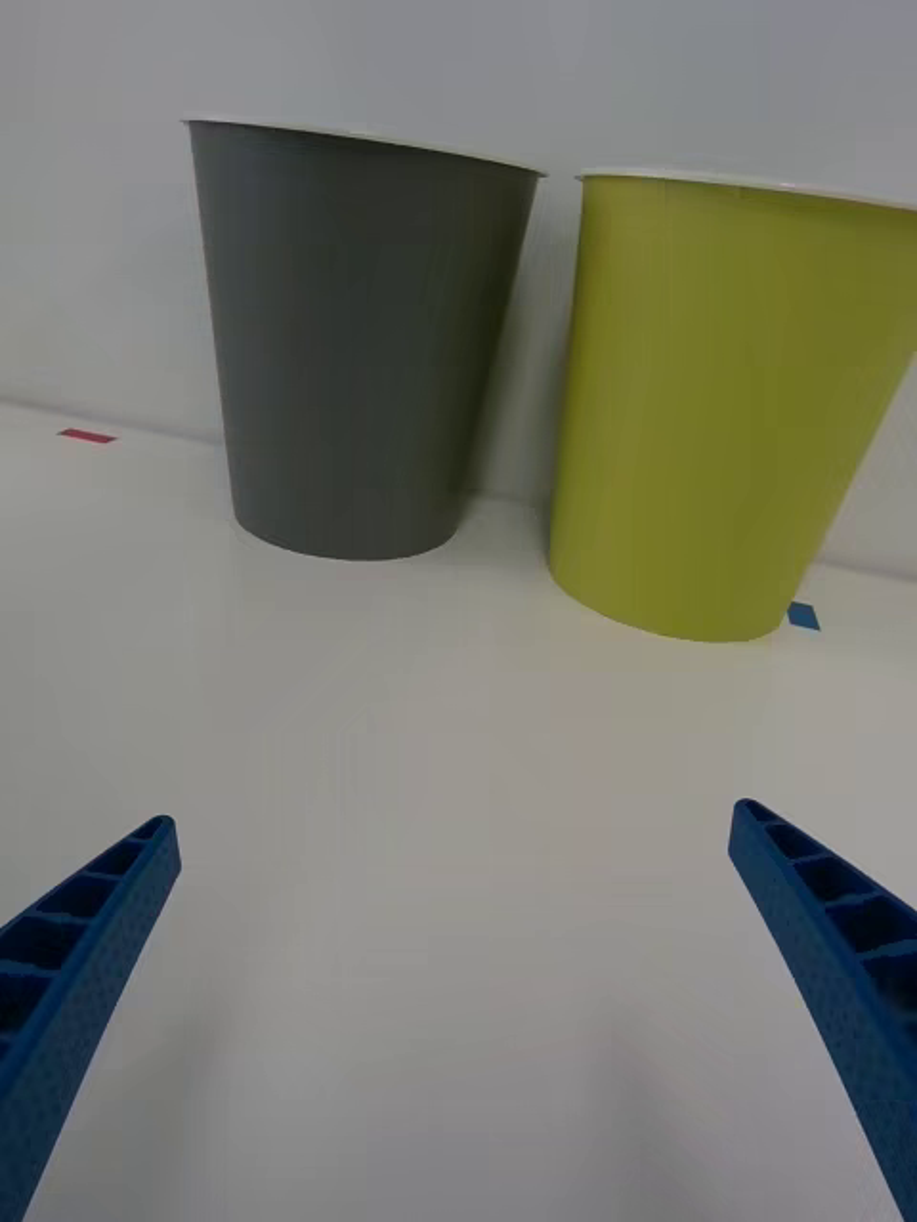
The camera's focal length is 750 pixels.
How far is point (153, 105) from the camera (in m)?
0.525
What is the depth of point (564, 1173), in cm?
18.1
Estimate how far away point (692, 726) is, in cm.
35.8
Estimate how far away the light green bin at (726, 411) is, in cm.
38.2
